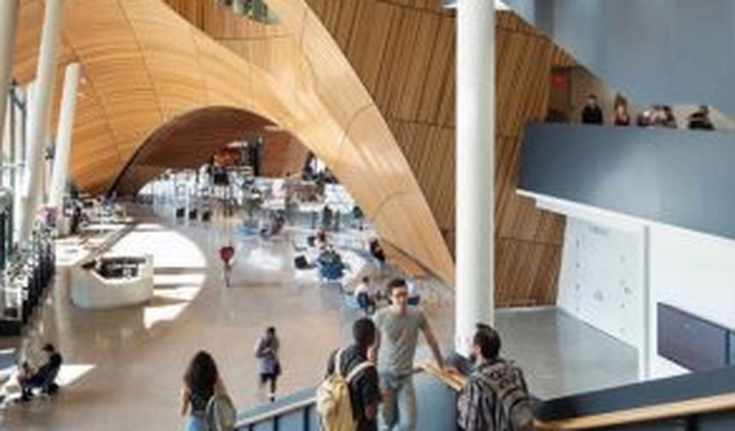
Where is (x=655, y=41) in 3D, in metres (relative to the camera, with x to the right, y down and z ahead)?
(2.75, -1.66, 8.54)

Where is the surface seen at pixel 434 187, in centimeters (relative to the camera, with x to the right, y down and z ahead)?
(107, -45, 1457)

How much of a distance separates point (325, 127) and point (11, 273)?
6.62 meters

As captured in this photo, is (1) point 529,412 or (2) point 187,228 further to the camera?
(2) point 187,228

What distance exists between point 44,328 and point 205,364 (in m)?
10.3

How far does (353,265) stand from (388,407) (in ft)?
51.8

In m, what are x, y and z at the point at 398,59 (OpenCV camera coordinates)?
(0.48, -2.41, 13.83)

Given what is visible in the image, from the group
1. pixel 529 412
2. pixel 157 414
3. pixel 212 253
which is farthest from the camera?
pixel 212 253

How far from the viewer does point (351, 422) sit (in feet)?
16.8

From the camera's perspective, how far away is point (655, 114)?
13.0 m

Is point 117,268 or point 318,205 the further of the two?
point 318,205

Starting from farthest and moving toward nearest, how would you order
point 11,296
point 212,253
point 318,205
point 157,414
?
point 318,205 > point 212,253 > point 11,296 > point 157,414

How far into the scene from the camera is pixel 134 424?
35.1 ft

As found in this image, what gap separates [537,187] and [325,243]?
10.8 meters

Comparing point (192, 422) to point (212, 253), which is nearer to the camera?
point (192, 422)

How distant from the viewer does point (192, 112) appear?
102ft

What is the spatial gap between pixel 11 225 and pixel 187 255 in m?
5.39

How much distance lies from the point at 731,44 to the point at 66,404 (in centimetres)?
876

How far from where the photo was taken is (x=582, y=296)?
52.0 ft

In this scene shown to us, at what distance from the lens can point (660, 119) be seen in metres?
12.9

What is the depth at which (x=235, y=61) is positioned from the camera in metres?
21.7

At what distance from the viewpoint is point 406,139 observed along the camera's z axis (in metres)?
14.2

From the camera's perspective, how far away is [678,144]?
9.61 meters
